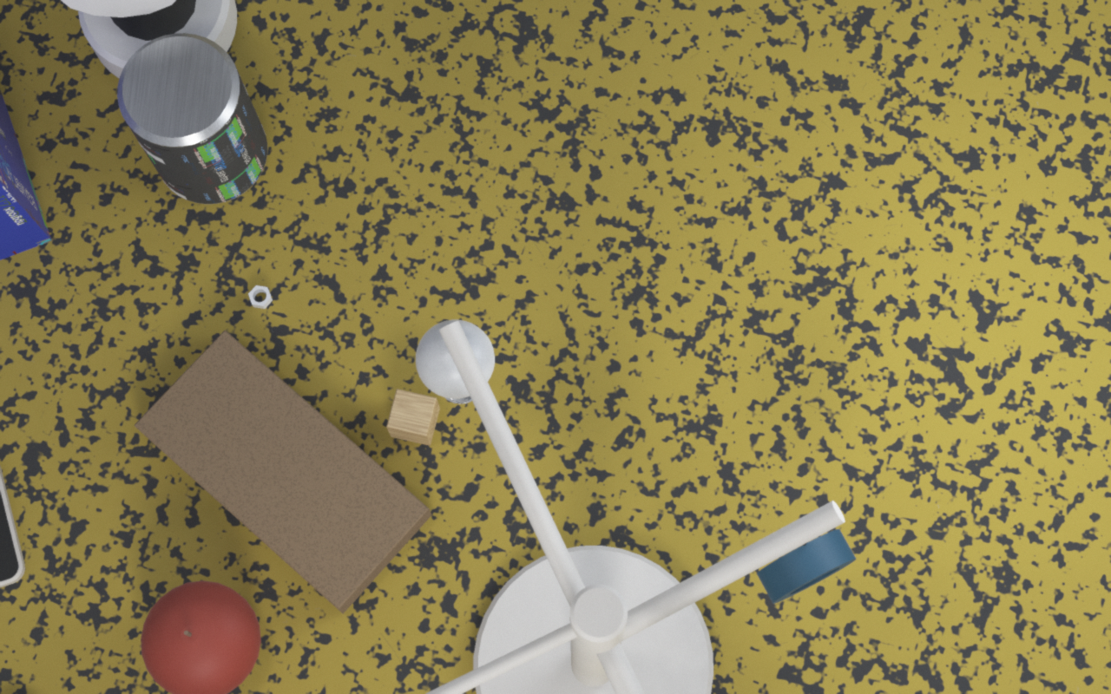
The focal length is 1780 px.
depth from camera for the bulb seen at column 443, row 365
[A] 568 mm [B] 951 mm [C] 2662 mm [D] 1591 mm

[B]

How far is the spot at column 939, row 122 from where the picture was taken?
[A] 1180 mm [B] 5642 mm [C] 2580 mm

[A]

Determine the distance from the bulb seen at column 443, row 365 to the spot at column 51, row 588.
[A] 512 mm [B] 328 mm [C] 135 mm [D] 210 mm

[B]

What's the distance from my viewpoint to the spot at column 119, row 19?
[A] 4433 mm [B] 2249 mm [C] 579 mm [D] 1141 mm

[D]

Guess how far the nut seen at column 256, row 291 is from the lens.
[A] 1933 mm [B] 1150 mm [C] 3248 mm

[B]

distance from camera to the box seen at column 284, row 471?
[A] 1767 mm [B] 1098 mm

[B]

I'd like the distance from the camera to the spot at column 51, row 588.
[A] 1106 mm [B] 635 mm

[A]

